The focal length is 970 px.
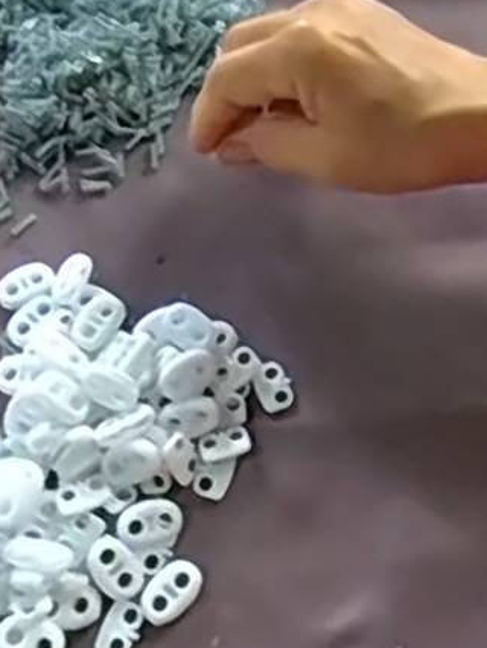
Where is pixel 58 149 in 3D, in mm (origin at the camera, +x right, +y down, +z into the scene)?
(-77, -74, 411)

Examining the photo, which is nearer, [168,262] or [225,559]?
[225,559]

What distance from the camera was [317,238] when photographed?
396 mm

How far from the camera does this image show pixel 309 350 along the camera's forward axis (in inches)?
14.91

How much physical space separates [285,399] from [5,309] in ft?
0.375

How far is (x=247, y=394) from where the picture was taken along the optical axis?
0.374 metres

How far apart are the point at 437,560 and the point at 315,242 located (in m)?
0.132

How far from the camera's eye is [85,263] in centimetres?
39.0

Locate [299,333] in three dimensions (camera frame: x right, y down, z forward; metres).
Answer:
(0.022, 0.004, 0.381)

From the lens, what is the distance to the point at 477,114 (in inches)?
12.31

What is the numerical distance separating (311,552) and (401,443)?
0.051 meters

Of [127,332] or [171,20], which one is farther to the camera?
[171,20]

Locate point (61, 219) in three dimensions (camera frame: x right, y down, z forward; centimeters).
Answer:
(-7.4, -4.3, 40.4)

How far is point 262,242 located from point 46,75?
115 mm

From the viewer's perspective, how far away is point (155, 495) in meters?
0.362

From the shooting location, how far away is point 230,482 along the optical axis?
36.4cm

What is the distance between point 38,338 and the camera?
14.90 inches

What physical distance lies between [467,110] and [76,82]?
17.5 centimetres

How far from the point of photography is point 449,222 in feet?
1.300

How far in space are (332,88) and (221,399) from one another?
0.410 feet
